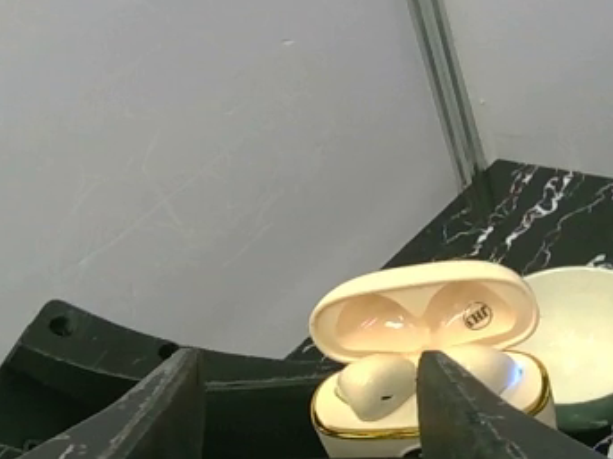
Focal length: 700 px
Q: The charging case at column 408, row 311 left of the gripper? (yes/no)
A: No.
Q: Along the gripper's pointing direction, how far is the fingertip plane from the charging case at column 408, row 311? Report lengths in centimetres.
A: 1.4 centimeters forward.
